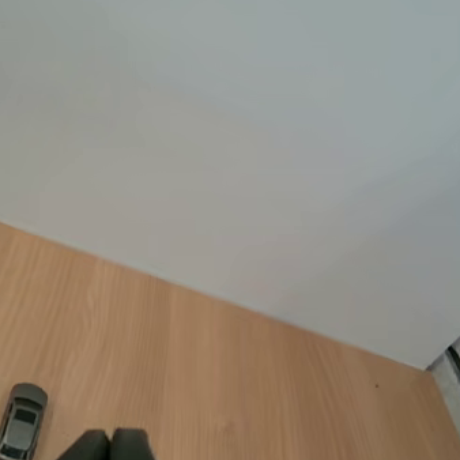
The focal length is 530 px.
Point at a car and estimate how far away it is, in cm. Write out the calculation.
Position in the image: (17, 436)
Opposite edges: (2, 422), (39, 433)
Size in pixels = √((39 - 2)² + (433 - 422)²) = 39 px
True size ≈ 2.4 cm
Distance = focal length × true size / size in pixels = 530 × 2.4 / 39 = 32.6 cm
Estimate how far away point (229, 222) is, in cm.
50.0
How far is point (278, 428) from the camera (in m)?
0.458
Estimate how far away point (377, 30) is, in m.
0.388
